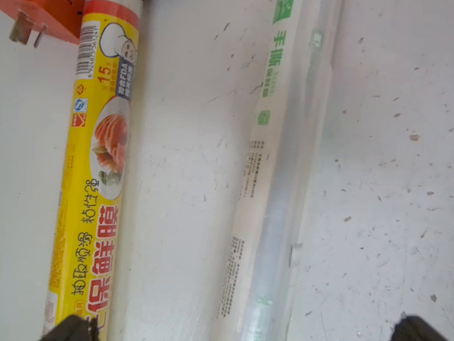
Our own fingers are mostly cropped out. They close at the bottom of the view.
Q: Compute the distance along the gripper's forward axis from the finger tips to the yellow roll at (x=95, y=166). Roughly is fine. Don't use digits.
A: twelve centimetres
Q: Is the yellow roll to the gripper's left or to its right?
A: left
